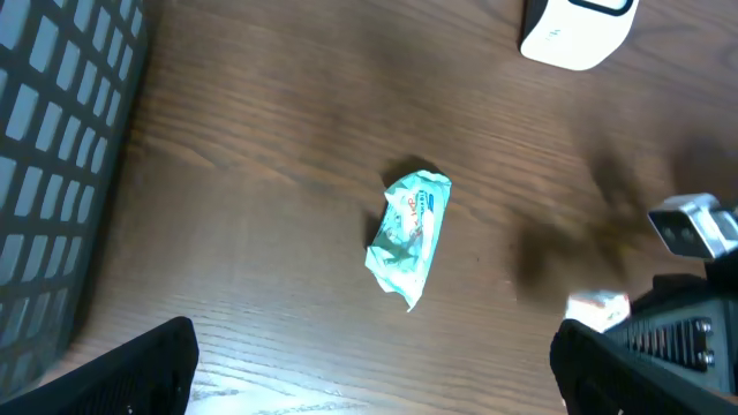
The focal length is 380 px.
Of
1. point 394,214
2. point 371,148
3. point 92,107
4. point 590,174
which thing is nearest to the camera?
point 92,107

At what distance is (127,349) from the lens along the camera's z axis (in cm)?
7.6

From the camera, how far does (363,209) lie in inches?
13.92

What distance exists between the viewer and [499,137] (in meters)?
0.388

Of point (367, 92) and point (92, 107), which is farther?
point (367, 92)

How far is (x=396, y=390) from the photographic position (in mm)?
339

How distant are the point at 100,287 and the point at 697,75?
0.669 m

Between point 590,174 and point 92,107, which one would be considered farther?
point 590,174

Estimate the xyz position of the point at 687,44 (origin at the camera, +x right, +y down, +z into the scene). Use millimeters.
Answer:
(381, -198, 448)

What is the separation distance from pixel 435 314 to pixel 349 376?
0.315ft

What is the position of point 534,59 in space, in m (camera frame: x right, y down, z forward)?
(0.176, -0.162, 0.404)

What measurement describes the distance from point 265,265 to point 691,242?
331 millimetres

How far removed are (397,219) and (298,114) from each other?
5.36 inches

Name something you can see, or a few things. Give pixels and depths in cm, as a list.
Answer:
- crumpled teal packet [406, 231]: 32.7 cm
- white barcode scanner [575, 28]: 35.5 cm

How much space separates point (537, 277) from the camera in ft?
1.236

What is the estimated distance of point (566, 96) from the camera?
409mm

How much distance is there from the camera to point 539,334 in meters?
0.369

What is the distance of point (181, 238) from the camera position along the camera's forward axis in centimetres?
32.2
